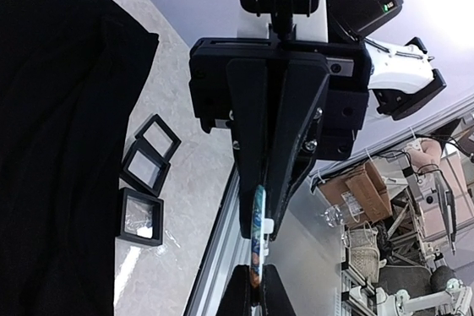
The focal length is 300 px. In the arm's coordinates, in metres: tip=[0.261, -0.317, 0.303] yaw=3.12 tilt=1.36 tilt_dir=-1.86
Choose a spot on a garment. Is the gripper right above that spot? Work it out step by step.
Garment: pixel (65, 58)
Where the gripper would land: (43, 298)
Offset right in the picture ≈ -0.105 m, after correcting for the viewing angle (in raw pixels, the point is right of the landing spot)
Offset up in the picture ≈ 0.314 m
Picture right, in the arm's axes = (cos(yaw), sin(yaw)) = (cos(3.12), sin(3.12)) = (-1.000, 0.022)
Picture up, in the arm's axes = (-sin(yaw), cos(yaw)) = (-0.022, -1.000)
Move = offset right × picture right + offset up × picture up = -0.105 × (-1.000, 0.022) + 0.314 × (-0.022, -1.000) = (0.098, -0.316) m
New position = tip + move = (0.261, -0.317) + (0.098, -0.316) = (0.359, -0.633) m
Distance to move = √(0.098² + (-0.316)²) = 0.331 m
Lined up (within 0.02 m)? 0.331 ≥ 0.02, so no
